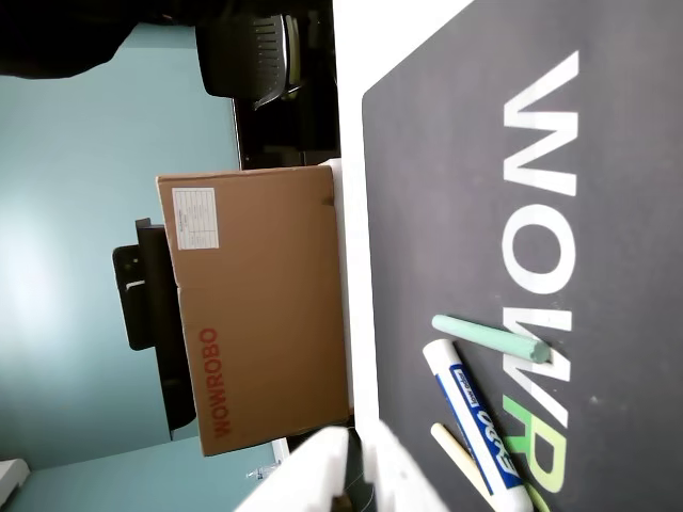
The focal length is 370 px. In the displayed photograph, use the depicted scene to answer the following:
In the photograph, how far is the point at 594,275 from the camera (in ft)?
0.446

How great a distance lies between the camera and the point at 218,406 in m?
0.545

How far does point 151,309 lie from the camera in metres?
0.519

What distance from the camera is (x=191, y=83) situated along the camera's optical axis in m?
2.106

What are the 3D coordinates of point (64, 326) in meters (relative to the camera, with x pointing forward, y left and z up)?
(2.236, 1.658, -0.398)

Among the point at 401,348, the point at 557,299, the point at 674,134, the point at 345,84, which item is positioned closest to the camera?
the point at 674,134

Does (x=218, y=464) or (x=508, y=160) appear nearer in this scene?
(x=508, y=160)

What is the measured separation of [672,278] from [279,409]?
0.546 m

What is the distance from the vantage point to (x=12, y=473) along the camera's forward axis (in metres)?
2.297

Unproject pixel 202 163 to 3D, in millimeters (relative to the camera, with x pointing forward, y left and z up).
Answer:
(2219, 819, 582)

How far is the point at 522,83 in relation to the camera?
157 mm

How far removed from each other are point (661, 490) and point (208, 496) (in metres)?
2.635

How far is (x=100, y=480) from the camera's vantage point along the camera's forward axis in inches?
93.24

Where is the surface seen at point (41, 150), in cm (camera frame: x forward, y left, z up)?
(198.1, 160.4, 59.3)

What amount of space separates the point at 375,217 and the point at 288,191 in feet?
0.685

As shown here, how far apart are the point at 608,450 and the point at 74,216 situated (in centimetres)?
255.3

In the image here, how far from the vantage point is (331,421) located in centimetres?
59.9

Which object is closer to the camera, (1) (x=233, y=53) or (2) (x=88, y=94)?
(1) (x=233, y=53)

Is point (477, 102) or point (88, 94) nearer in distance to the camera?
point (477, 102)

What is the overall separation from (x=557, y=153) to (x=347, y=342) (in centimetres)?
46.4

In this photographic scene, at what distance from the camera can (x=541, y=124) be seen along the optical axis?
150mm

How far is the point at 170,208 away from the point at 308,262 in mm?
194

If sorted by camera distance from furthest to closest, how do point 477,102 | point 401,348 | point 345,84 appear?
1. point 345,84
2. point 401,348
3. point 477,102
